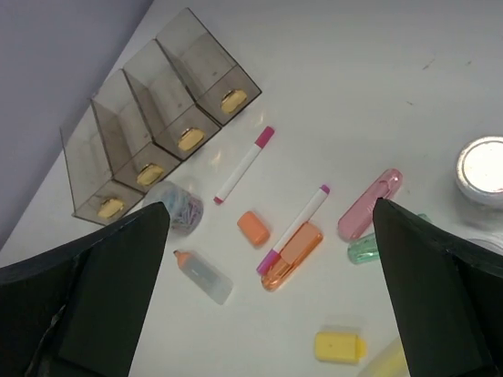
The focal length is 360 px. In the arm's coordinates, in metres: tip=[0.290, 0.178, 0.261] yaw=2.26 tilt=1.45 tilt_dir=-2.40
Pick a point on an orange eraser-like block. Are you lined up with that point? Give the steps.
Orange eraser-like block: pixel (255, 230)
Spot straight below the gripper: (394, 306)
Gap right in the image ≈ -0.138 m
Gap up in the image ≈ 0.093 m
Image right, in the arm's axes = (cos(yaw), sin(yaw)) = (cos(2.26), sin(2.26)) = (-0.636, 0.772)
Image up, in the arm's axes = (-sin(yaw), cos(yaw)) = (-0.772, -0.636)
Move = gap right × image right + gap up × image up = -0.138 × (-0.636, 0.772) + 0.093 × (-0.772, -0.636) = (0.016, -0.166) m
Target = tip + move = (0.290, 0.178) + (0.016, -0.166) = (0.306, 0.012) m
Length of the move = √(0.016² + (-0.166)²) = 0.167 m
Lined up (within 0.02 m)? 0.167 ≥ 0.02, so no
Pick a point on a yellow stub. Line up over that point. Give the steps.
Yellow stub: pixel (235, 96)
Spot straight below the gripper: (394, 306)
Gap right in the image ≈ -0.155 m
Gap up in the image ≈ 0.276 m
Image right, in the arm's axes = (cos(yaw), sin(yaw)) = (cos(2.26), sin(2.26)) = (-0.636, 0.772)
Image up, in the arm's axes = (-sin(yaw), cos(yaw)) = (-0.772, -0.636)
Move = gap right × image right + gap up × image up = -0.155 × (-0.636, 0.772) + 0.276 × (-0.772, -0.636) = (-0.114, -0.295) m
Target = tip + move = (0.290, 0.178) + (-0.114, -0.295) = (0.176, -0.117) m
Length of the move = √((-0.114)² + (-0.295)²) = 0.316 m
Lined up before moving (within 0.02 m)? 0.316 ≥ 0.02, so no
